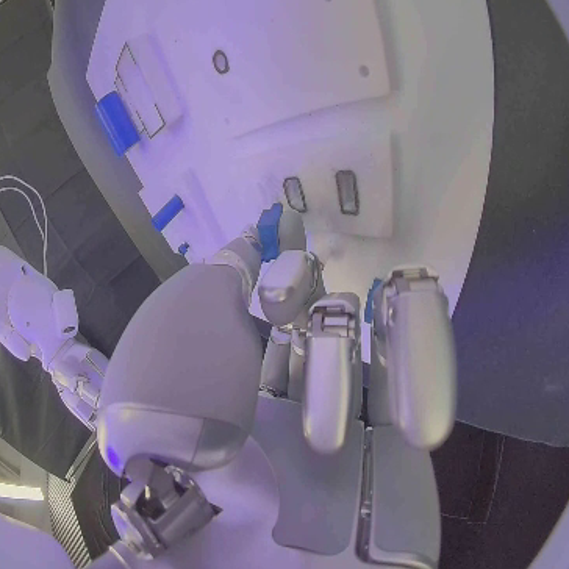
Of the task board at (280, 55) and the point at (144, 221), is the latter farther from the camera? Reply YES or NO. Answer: YES.
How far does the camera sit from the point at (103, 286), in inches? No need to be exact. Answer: 33 in or so.
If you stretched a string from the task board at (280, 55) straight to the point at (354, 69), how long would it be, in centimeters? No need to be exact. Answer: About 4 cm apart.
